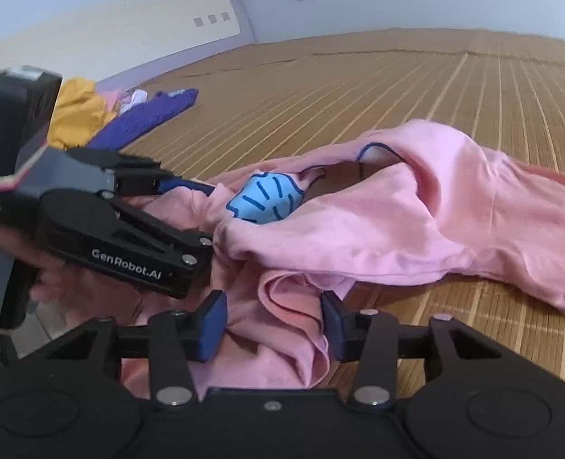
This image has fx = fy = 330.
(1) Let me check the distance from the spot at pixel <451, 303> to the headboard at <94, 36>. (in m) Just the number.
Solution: 1.659
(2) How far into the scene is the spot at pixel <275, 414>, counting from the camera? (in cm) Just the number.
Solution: 5.3
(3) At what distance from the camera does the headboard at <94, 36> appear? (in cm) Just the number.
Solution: 116.6
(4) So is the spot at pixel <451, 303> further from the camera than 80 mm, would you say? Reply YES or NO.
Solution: YES
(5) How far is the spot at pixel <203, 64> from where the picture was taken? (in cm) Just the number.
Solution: 135.1
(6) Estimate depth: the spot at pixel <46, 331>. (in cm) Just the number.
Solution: 20.8
